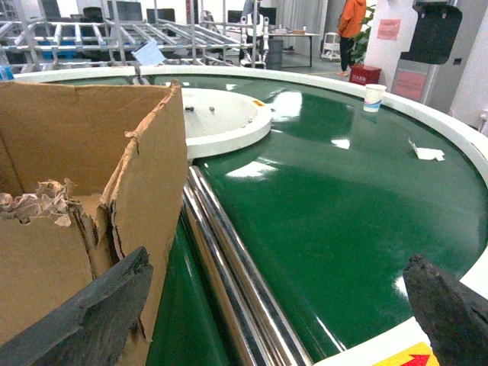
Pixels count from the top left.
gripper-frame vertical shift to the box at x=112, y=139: down 9.7 cm
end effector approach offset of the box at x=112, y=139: 36.4 cm
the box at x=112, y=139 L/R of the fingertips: left
